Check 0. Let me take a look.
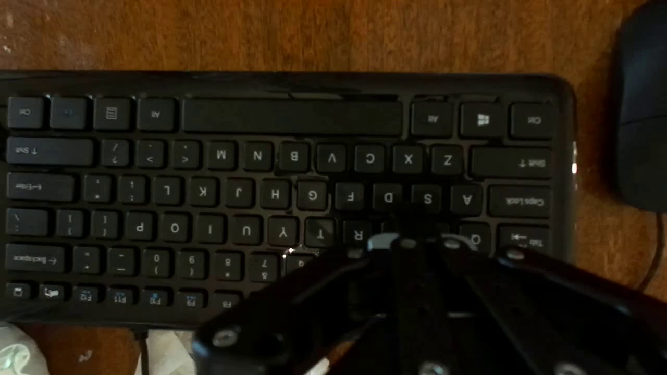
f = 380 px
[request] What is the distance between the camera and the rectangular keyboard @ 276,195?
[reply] 19.3 cm
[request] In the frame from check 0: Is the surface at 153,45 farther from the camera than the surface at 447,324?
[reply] yes
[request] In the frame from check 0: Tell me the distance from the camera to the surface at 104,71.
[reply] 20.5 cm
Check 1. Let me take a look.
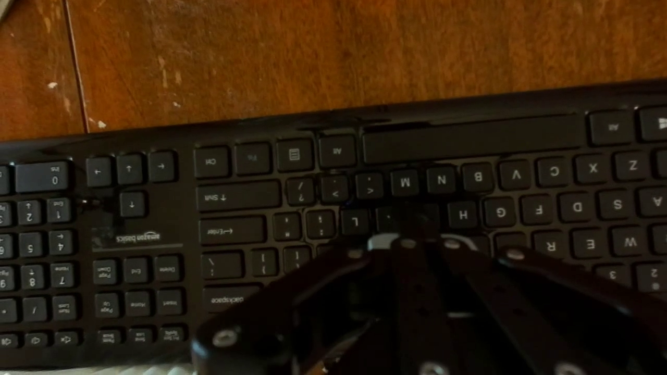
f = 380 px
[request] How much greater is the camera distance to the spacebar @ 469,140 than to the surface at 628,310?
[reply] 10.6 cm
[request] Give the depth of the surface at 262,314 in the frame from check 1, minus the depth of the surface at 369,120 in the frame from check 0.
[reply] -9.6 cm
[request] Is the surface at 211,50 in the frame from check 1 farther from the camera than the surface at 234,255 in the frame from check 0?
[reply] yes
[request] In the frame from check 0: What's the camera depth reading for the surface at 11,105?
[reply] 20.3 cm
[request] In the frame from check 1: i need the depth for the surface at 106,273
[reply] 21.9 cm
